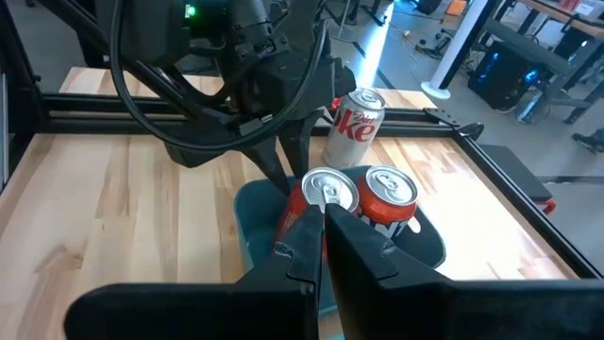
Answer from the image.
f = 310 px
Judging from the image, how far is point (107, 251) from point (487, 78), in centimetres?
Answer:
~333.4 cm
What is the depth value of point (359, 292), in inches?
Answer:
~2.7 in
